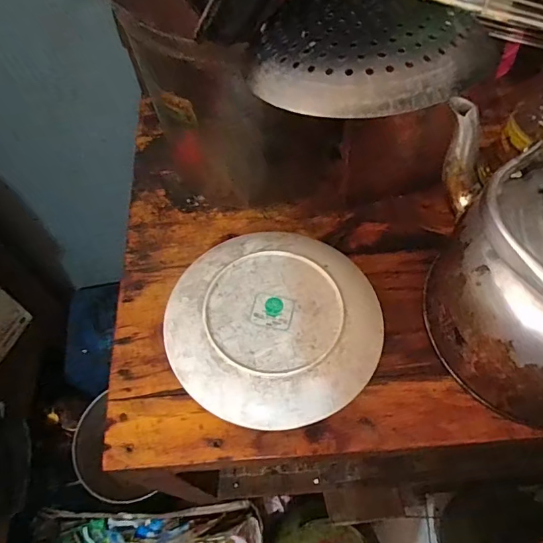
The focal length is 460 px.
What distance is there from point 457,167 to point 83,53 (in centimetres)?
59.2

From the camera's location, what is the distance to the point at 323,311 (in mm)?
408

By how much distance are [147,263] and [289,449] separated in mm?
251

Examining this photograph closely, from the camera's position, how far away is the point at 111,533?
3.340 feet

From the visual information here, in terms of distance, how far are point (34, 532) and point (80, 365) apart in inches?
15.71

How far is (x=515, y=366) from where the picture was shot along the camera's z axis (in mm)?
358

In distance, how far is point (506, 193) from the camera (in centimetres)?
37.2

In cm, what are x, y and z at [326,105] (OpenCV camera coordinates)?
(3.2, -9.6, 26.3)

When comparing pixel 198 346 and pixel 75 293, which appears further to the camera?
pixel 75 293

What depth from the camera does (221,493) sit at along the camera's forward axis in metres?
0.778

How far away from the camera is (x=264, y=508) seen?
3.420 feet

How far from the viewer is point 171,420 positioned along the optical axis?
0.425 m

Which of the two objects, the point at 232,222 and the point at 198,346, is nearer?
the point at 198,346

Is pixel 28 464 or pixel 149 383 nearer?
pixel 149 383

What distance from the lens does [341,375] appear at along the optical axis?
38.2 cm

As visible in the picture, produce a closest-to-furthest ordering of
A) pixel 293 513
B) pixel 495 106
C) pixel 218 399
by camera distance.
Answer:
pixel 218 399, pixel 495 106, pixel 293 513

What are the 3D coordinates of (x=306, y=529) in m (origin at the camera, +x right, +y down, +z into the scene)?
(0.078, 0.571, 1.011)

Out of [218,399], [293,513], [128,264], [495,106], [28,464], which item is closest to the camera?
[218,399]

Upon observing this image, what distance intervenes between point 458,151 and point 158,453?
1.272ft

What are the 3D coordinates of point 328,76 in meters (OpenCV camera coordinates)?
(0.033, -0.113, 0.264)

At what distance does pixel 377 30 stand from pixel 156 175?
379 mm

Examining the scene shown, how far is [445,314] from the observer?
419 mm

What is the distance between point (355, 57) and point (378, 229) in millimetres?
287
